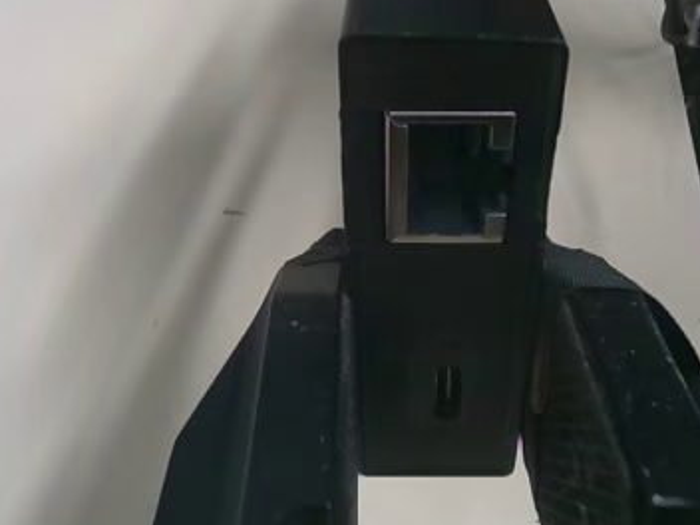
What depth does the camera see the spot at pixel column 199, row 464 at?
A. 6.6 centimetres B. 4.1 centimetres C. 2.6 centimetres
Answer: A
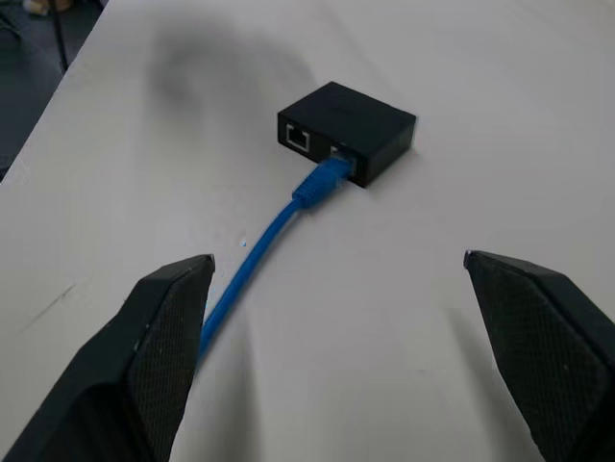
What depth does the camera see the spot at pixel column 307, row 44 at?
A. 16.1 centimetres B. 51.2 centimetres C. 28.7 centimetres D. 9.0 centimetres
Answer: C
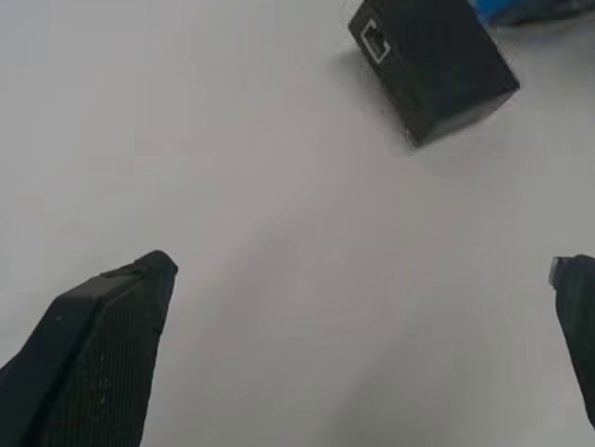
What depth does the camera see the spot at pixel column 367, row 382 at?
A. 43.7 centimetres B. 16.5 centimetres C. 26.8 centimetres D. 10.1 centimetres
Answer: B
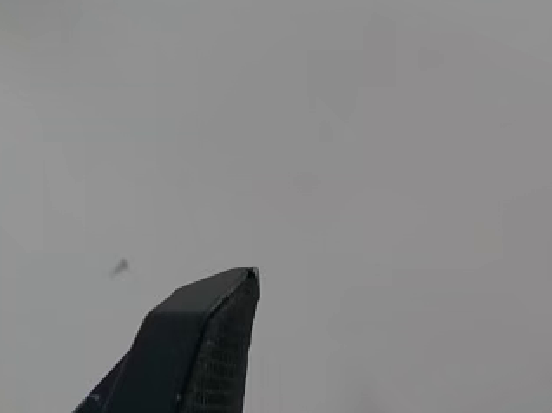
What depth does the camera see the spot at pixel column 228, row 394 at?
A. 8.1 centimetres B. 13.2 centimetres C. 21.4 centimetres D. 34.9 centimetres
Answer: A
